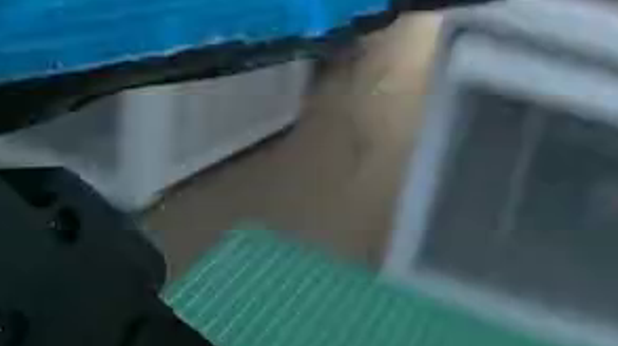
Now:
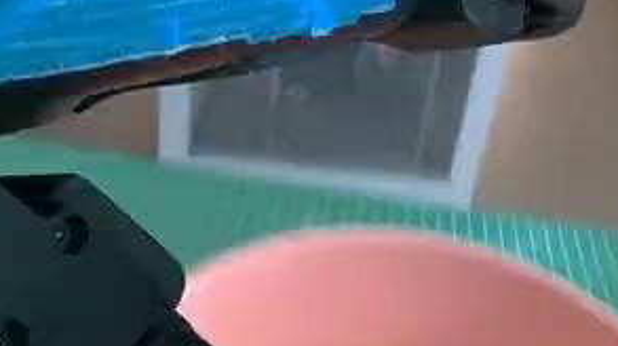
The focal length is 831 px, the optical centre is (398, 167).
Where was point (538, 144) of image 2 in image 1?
out of view
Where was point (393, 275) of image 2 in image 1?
out of view
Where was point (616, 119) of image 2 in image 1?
out of view
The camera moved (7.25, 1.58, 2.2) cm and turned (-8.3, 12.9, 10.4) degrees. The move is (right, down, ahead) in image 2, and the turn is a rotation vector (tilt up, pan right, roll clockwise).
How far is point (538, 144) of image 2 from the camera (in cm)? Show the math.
In image 1: out of view, so can't triangulate
Depth by eye ≈ 192.7 cm
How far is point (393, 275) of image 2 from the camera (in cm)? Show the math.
In image 1: out of view, so can't triangulate
Depth by eye ≈ 32.3 cm
